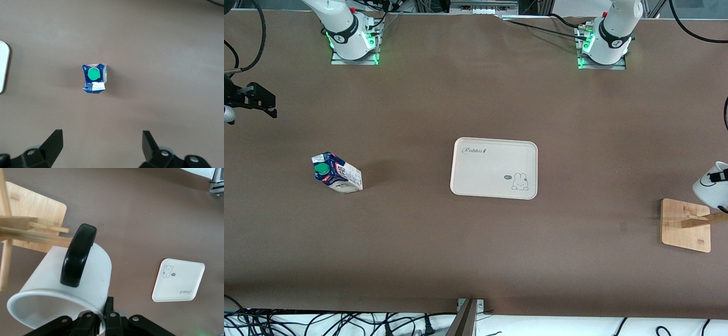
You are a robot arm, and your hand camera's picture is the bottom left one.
### Need to know if the rack peg located at (42, 240) is further from the camera than pixel (208, 223). Yes or no?
no

### Need to know if pixel (128, 183) is further from the camera than pixel (53, 238). Yes or no?
yes

### Need to know if pixel (194, 193) is further from the camera than pixel (50, 308). Yes or no?
yes

### Need to know if pixel (131, 329) is further from the camera than pixel (0, 231). Yes or no?
no

### Estimate how far pixel (128, 183) lies from the rack peg located at (42, 240) in the physical scene. In mm, please.
~413mm

### What is the Euclidean distance between pixel (194, 193) and pixel (50, 308) (mm)?
~703mm

